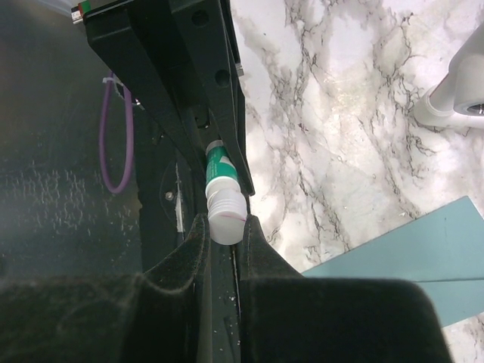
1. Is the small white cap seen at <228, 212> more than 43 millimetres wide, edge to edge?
no
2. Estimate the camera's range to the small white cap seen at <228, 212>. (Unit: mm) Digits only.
133
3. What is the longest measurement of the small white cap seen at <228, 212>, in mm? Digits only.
28
